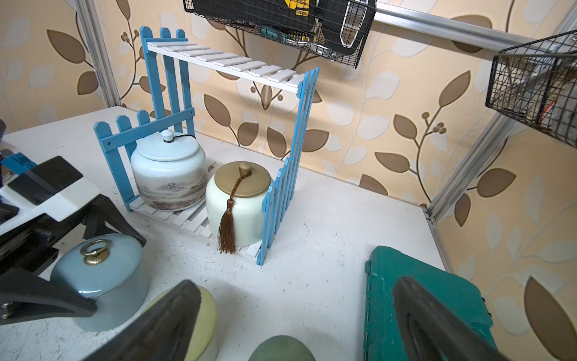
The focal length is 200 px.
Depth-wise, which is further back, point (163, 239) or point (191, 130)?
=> point (191, 130)
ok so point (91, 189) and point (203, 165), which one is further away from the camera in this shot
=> point (203, 165)
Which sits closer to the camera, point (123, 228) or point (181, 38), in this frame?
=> point (123, 228)
